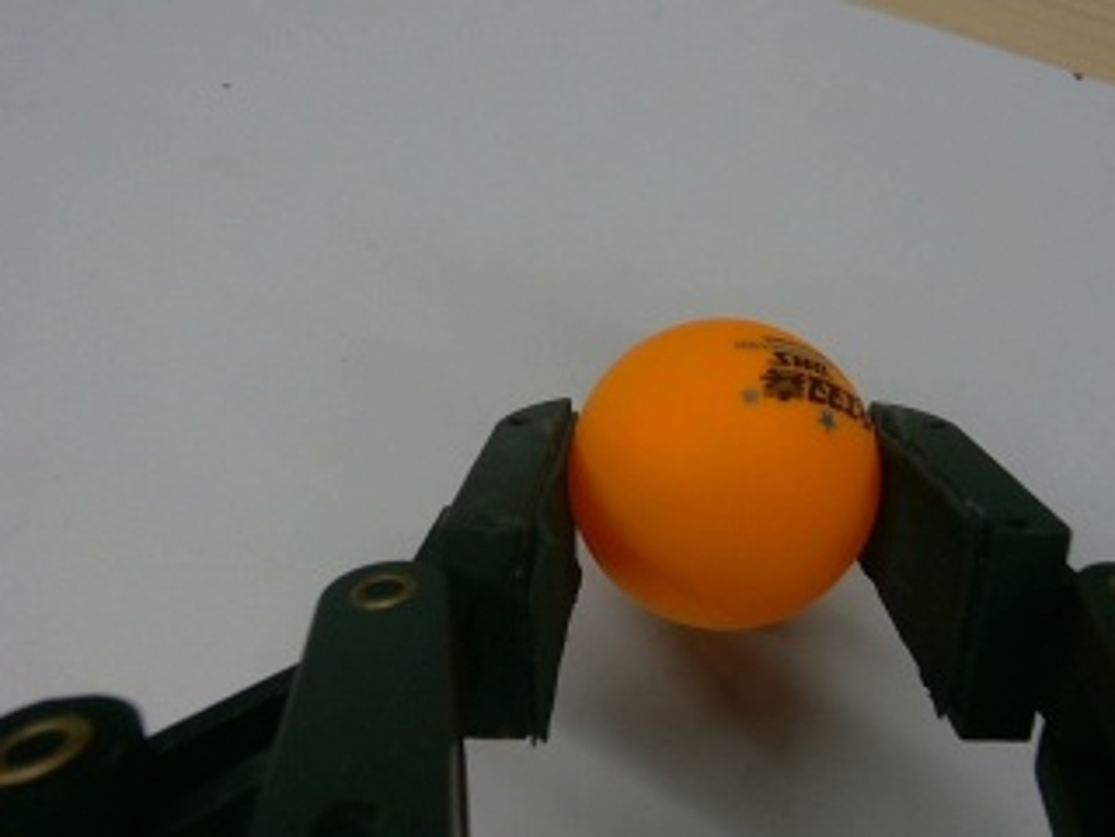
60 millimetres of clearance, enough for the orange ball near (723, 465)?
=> yes
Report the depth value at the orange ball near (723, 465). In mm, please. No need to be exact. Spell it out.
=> eighty millimetres
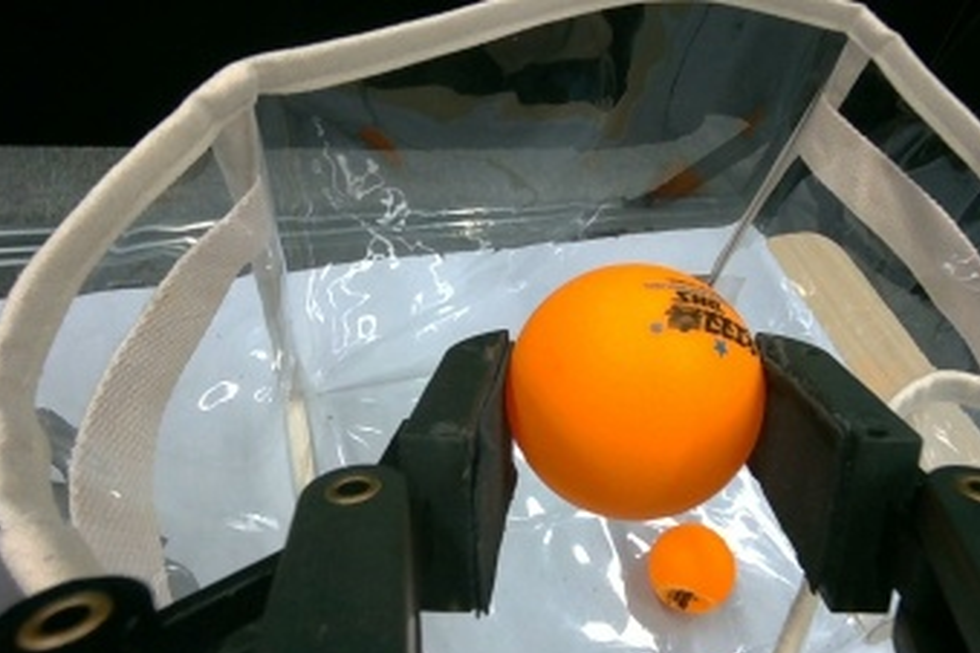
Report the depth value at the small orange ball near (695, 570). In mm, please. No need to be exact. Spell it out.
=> two hundred eighty-one millimetres
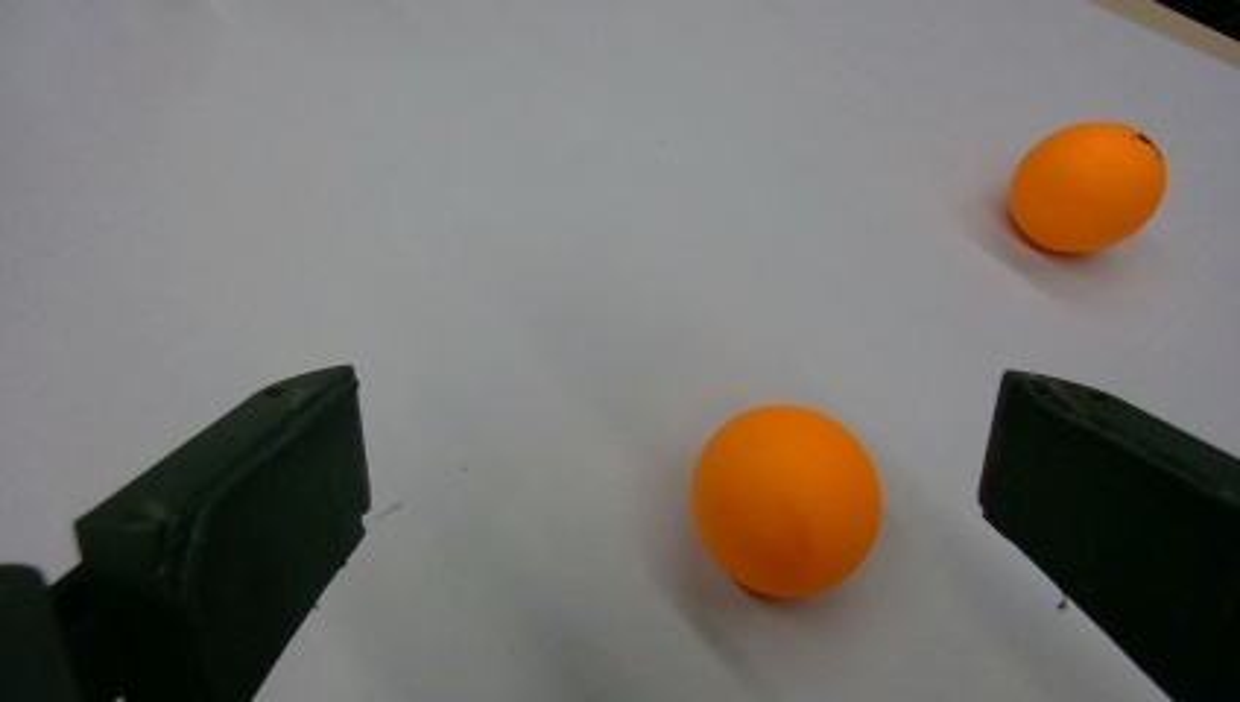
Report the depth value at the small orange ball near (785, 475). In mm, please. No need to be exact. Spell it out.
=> one hundred twenty-four millimetres
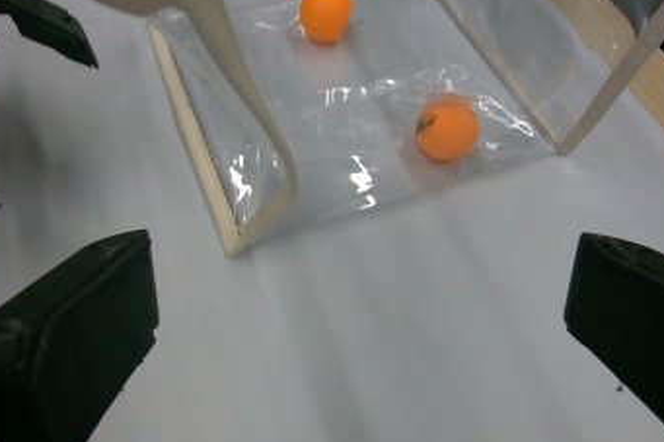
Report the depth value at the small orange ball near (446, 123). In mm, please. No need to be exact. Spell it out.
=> two hundred sixty-seven millimetres
